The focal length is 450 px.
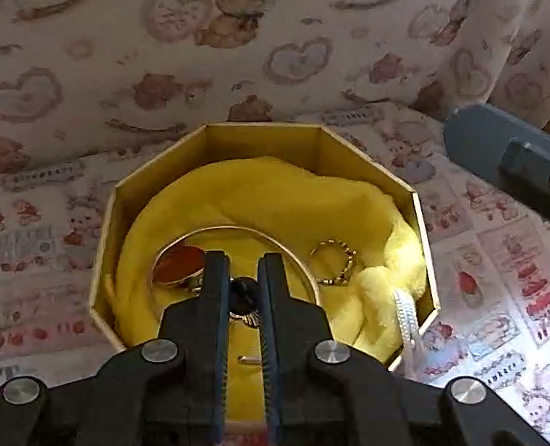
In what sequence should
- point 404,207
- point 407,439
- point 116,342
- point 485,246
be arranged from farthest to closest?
point 485,246 > point 404,207 > point 116,342 > point 407,439

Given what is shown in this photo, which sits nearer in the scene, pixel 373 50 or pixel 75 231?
pixel 75 231

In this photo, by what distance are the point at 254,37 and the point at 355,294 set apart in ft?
0.385

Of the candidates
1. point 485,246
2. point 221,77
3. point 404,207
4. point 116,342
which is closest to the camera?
point 116,342

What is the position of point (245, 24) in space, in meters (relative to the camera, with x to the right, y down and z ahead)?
(-0.012, -0.084, 0.175)

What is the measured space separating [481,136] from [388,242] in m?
0.062

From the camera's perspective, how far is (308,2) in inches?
6.76

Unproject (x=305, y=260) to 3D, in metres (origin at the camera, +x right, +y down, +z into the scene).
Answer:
(0.013, 0.016, 0.186)

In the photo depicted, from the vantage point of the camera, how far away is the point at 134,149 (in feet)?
0.704

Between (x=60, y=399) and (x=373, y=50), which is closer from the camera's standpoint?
(x=60, y=399)

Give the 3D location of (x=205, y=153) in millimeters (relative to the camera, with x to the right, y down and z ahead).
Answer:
(-30, -30, 187)

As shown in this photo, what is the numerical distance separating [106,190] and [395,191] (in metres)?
0.132

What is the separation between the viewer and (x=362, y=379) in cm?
7.6

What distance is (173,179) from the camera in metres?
0.181

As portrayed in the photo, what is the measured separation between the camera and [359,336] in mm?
155

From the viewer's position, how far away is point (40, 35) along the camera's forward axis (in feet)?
0.454

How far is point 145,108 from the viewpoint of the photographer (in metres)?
0.197

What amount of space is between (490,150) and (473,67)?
166 mm

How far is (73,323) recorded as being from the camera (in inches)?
6.68

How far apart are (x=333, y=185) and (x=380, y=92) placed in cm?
10.9

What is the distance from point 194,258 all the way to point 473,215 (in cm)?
15.8

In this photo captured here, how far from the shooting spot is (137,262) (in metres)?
0.162

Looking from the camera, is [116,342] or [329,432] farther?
[116,342]
